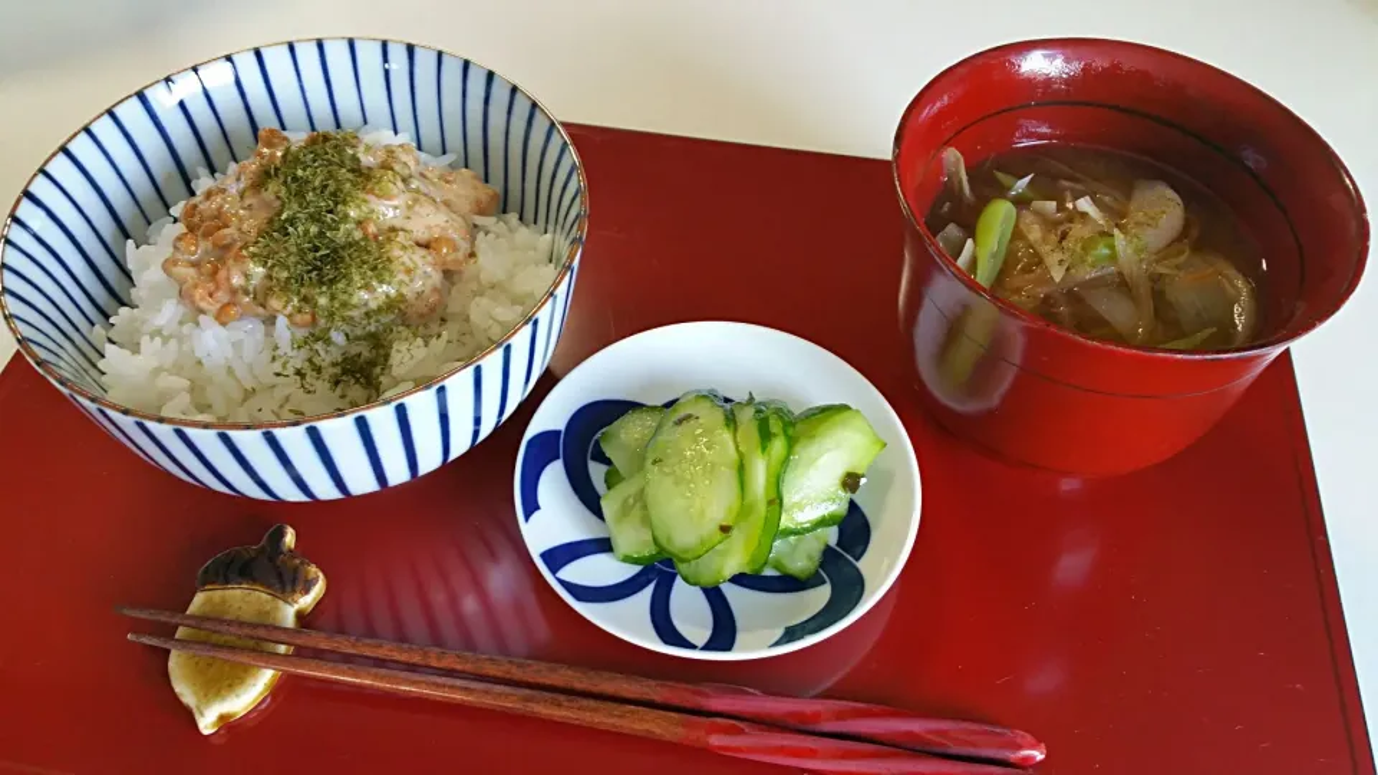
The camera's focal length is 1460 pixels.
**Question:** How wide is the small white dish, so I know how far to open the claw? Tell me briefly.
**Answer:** Just about 93 millimetres.

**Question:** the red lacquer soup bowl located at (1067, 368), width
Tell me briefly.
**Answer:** Somewhere near 106 millimetres.

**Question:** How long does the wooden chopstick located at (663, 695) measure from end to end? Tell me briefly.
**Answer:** around 197 millimetres

